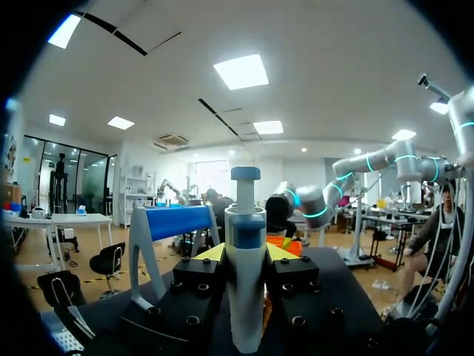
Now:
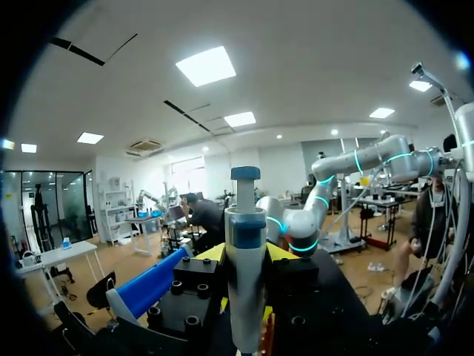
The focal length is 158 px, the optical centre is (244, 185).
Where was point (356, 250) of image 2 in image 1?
[364, 267]
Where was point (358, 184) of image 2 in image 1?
[375, 206]
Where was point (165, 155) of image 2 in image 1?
[191, 153]
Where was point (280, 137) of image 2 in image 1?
[304, 150]
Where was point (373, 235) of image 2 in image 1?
[383, 256]
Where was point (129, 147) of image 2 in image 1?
[157, 139]
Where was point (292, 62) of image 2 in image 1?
[321, 76]
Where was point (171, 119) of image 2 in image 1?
[202, 118]
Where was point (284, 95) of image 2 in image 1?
[311, 108]
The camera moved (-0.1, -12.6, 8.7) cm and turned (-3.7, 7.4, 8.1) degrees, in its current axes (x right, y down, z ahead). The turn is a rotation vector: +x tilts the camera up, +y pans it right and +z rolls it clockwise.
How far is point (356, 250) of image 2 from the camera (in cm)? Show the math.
Match in image 1: (364, 267)
Lens distortion: too large to triangulate
Estimated depth ≈ 182.4 cm
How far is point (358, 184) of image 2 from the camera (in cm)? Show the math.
Match in image 1: (375, 206)
Lens distortion: too large to triangulate
Estimated depth ≈ 466.5 cm
